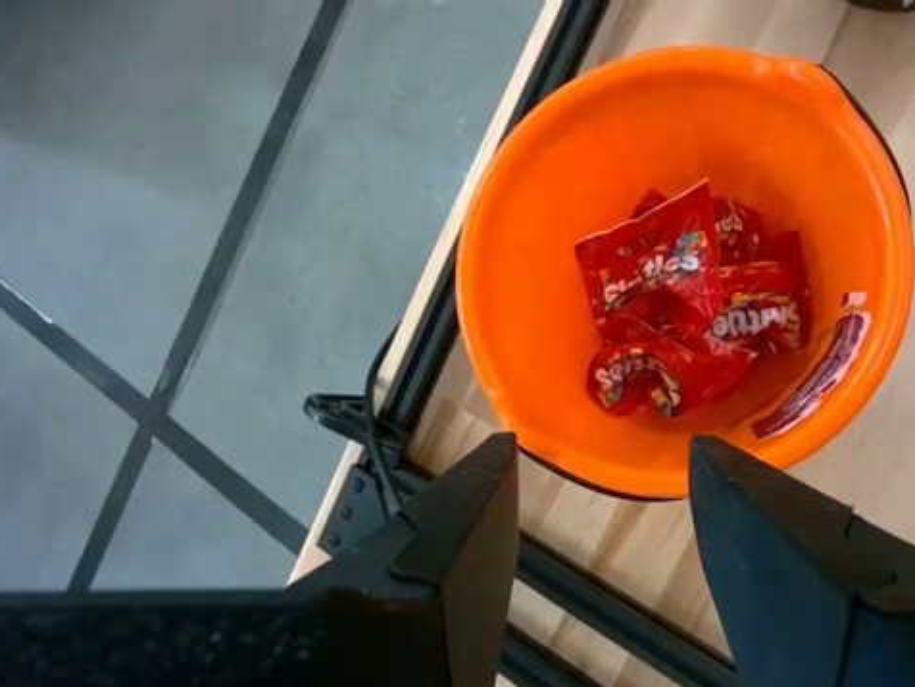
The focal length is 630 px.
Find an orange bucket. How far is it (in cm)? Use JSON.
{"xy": [508, 289], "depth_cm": 27.3}
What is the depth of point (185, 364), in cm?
160.8
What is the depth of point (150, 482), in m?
1.622
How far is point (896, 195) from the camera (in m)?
0.207
